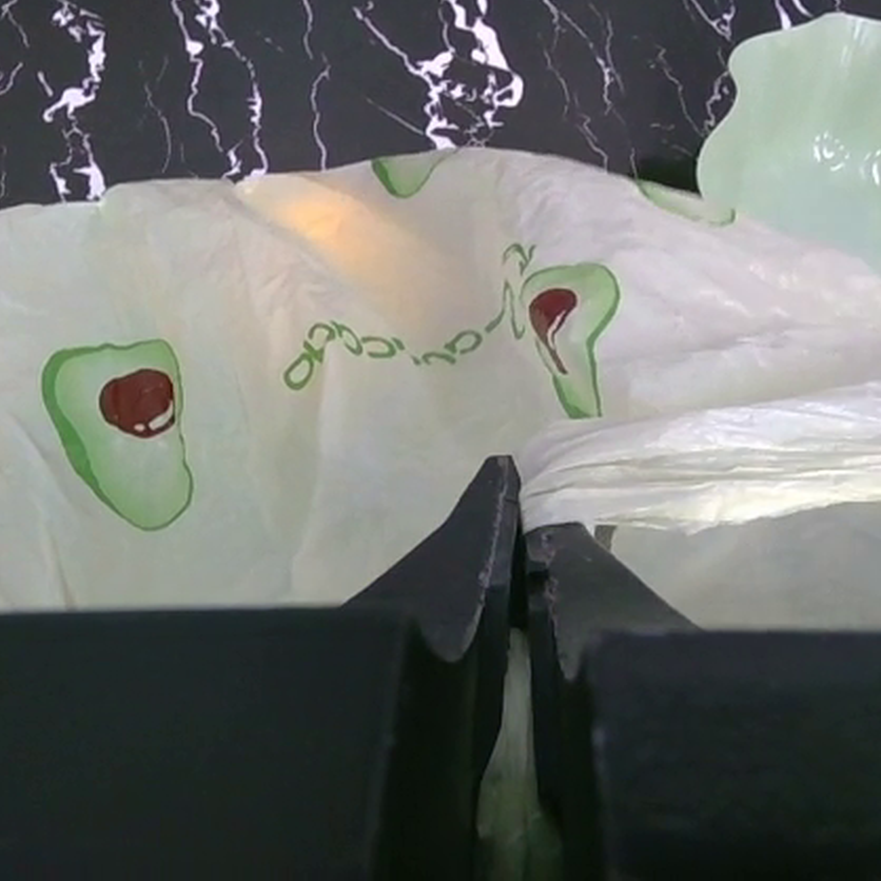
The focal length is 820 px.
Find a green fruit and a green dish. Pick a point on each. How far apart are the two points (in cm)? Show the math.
Green fruit: pixel (112, 397), depth ≈ 31.1 cm
Green dish: pixel (865, 144), depth ≈ 45.7 cm
Difference in the image plane ≈ 37.3 cm
Depth difference = 45.7 − 31.1 = 14.6 cm
Straight-line distance = √(difference in the image plane² + depth difference²) = √(37.3² + 14.6²) = 40.1 cm
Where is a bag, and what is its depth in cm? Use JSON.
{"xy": [163, 395], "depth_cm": 31.6}
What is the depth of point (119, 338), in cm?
31.6
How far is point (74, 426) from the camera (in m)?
0.305
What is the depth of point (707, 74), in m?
0.461
